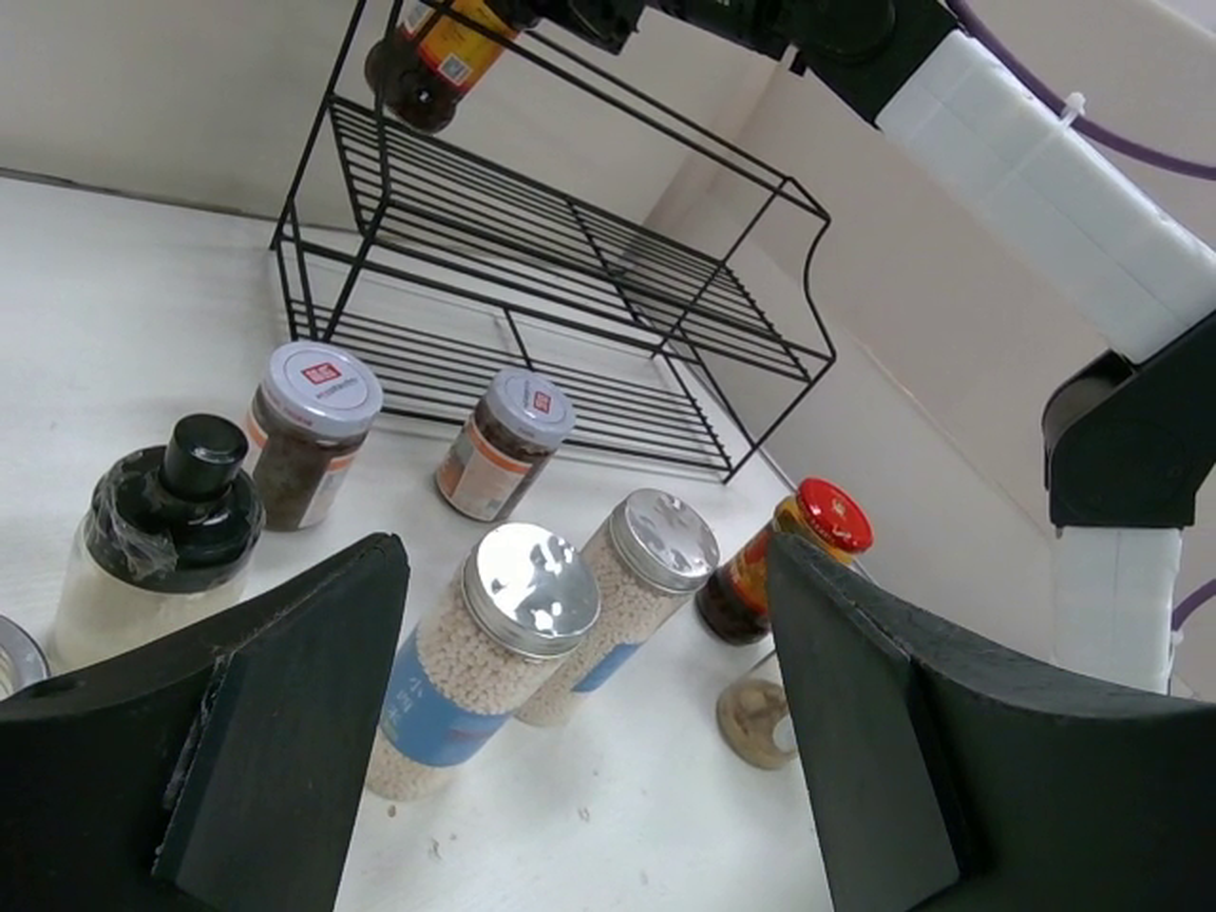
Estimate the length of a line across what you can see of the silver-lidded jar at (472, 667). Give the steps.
Real span ≈ 5.3 cm
Endpoints: (419, 625), (520, 706)
Apparent span = √((520 − 419)² + (706 − 625)²) = 129 px
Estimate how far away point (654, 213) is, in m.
0.992
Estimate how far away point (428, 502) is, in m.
0.506
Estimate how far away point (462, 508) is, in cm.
50.6
